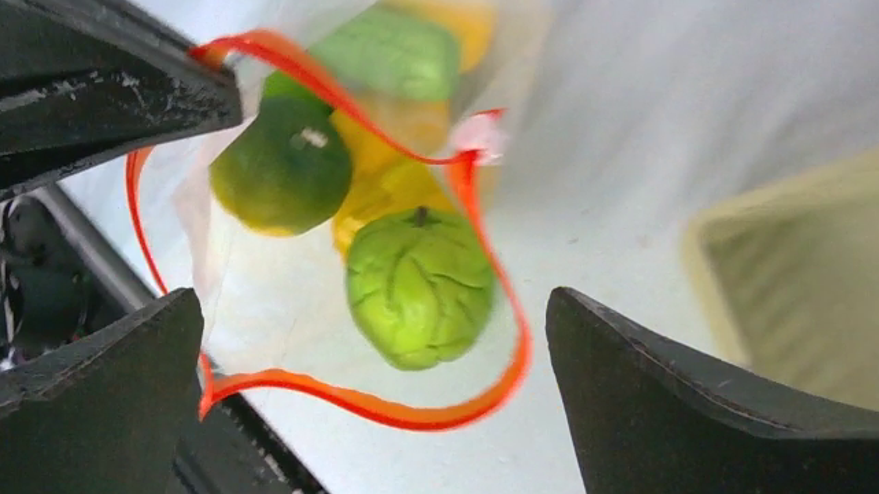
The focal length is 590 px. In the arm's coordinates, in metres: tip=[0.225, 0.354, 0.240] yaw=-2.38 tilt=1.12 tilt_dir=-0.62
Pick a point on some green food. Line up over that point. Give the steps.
Green food: at (420, 277)
Where the gripper would land: (470, 321)
Offset right in the picture ≈ -0.017 m
Offset up in the picture ≈ 0.018 m
Picture right, in the arm's axes = (cos(yaw), sin(yaw)) = (cos(-2.38), sin(-2.38)) = (-0.724, -0.690)
Picture up, in the arm's axes = (-sin(yaw), cos(yaw)) = (0.690, -0.724)
Move = offset right * picture right + offset up * picture up = -0.017 * (-0.724, -0.690) + 0.018 * (0.690, -0.724) = (0.025, -0.001) m
Target = tip + move = (0.225, 0.354) + (0.025, -0.001) = (0.250, 0.353) m
Distance to move = sqrt(0.025^2 + (-0.001)^2) = 0.025 m
Lined up to begin with (within 0.02 m)? 0.025 >= 0.02, so no
